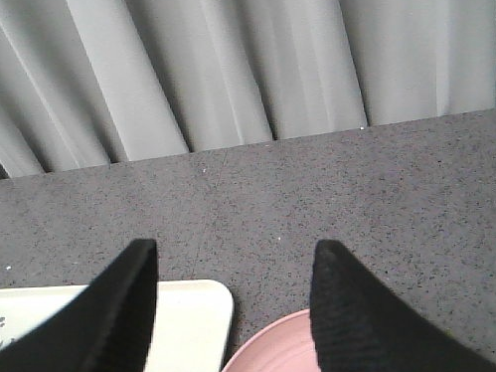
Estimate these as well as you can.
With respect to the gripper tips, the lateral displacement of the pink plate located at (x=273, y=366) is 0.030 meters to the right.
Along where the gripper points, the separation between its tips and the pink plate located at (x=273, y=366) is 0.201 meters.
To face the pink plate located at (x=273, y=366) head-on, the arm should shift in its camera frame down.
